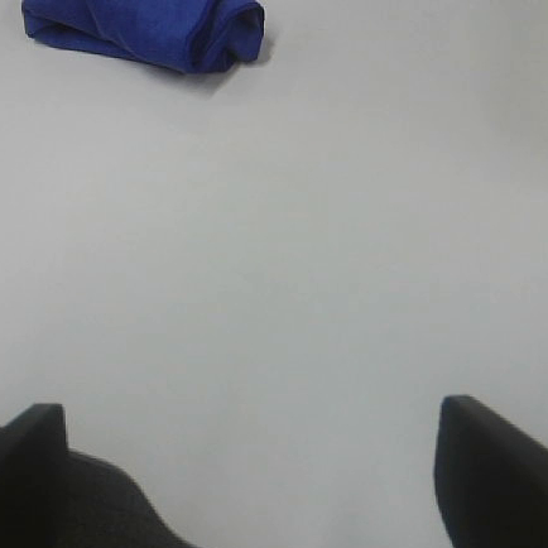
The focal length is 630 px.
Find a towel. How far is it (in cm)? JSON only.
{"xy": [190, 37], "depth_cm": 39.9}
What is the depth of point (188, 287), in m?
0.372
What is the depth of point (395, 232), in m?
0.388
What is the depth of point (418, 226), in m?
0.390
